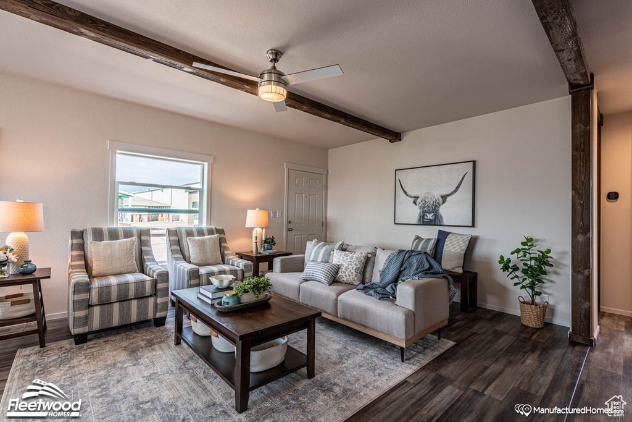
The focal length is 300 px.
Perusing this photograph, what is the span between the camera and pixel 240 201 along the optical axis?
496 cm

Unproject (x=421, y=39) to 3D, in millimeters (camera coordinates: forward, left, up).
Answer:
(2371, -827, 1341)

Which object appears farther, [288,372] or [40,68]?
[40,68]

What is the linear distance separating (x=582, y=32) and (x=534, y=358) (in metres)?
2.61

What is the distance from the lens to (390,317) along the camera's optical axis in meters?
2.50

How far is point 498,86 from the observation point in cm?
317

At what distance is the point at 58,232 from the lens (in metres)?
3.39

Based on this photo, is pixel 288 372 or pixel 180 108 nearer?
pixel 288 372

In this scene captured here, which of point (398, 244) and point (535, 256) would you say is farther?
point (398, 244)

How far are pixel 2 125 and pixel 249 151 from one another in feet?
9.45

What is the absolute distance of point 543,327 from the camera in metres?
3.35

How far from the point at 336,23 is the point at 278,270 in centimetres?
278

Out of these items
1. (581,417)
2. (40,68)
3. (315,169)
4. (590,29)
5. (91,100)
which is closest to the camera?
(581,417)

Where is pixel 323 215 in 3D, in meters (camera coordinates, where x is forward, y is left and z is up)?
(6.21, -0.16, -0.09)

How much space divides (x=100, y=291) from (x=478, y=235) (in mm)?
4375

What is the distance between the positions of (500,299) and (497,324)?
599mm

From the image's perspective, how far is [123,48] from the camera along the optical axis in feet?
7.84

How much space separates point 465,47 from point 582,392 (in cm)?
269

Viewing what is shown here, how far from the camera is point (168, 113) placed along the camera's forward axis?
4.19m

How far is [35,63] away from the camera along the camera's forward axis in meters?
2.85

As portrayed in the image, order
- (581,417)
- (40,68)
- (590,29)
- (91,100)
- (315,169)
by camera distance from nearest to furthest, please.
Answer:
(581,417)
(590,29)
(40,68)
(91,100)
(315,169)

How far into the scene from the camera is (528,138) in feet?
12.1

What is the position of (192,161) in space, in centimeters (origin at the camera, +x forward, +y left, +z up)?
(445, 181, 72)
